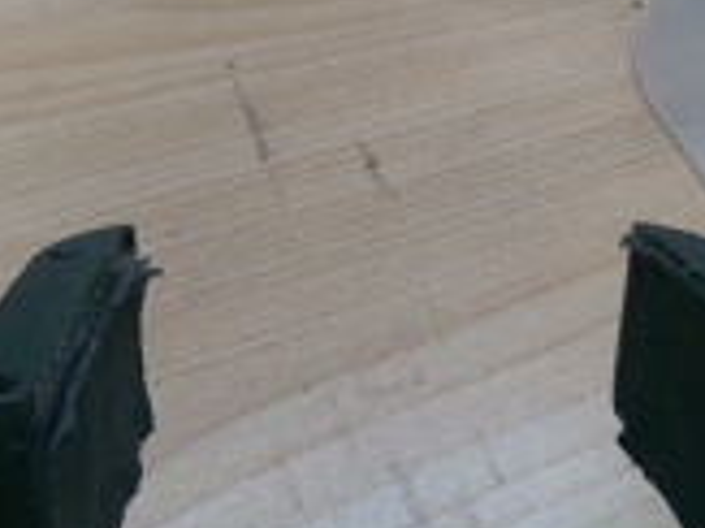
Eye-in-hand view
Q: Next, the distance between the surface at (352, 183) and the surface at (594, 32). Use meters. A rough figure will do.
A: 0.07 m
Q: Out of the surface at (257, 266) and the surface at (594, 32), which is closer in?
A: the surface at (257, 266)
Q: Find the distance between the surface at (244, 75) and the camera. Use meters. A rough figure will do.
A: 0.21 m
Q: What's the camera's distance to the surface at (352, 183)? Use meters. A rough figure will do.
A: 0.20 m
